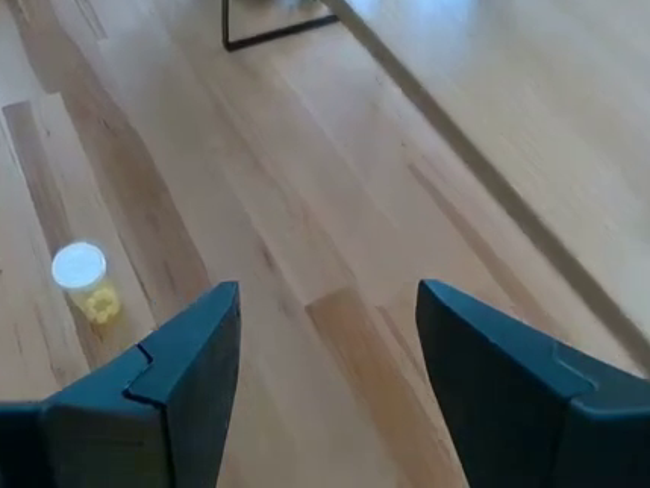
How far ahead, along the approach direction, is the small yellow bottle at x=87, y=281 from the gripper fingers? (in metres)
0.127
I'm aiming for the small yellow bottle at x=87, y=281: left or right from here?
left
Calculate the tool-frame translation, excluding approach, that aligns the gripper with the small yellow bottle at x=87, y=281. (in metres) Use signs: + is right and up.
(-0.115, -0.064)
